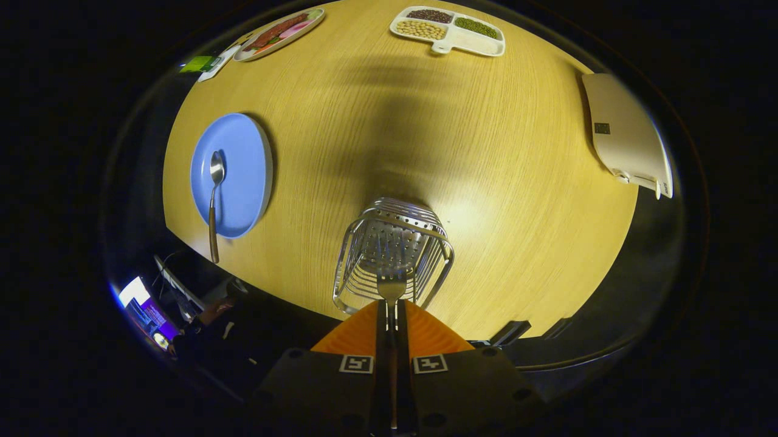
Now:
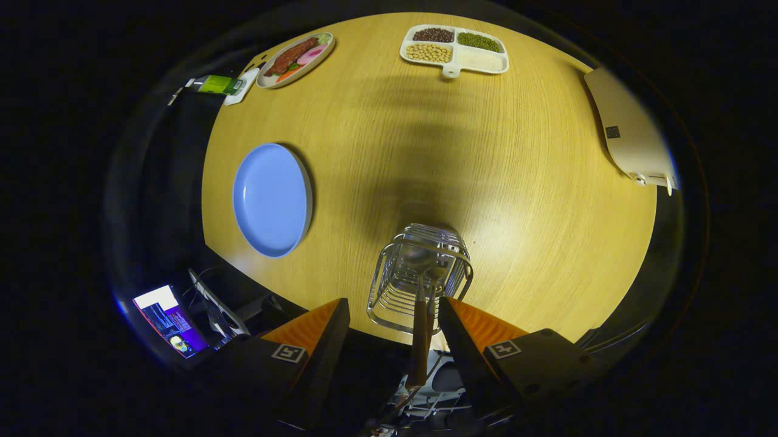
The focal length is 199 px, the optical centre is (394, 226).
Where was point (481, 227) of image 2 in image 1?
[456, 205]
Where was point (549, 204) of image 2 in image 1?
[528, 187]
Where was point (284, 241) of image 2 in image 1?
[242, 218]
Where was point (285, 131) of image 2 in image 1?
[251, 101]
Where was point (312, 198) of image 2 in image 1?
[272, 169]
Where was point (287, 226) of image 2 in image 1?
[245, 200]
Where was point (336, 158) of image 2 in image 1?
[302, 127]
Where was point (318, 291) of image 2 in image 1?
[280, 274]
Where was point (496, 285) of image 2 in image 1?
[470, 267]
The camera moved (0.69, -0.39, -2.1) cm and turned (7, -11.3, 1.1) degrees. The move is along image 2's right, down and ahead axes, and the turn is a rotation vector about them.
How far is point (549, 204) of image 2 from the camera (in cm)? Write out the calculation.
Same point in image 1: (528, 187)
Lens distortion: too large to triangulate
Estimated depth: about 18.1 cm
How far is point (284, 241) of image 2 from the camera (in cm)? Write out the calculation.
Same point in image 1: (242, 218)
Lens distortion: too large to triangulate
Estimated depth: about 30.3 cm
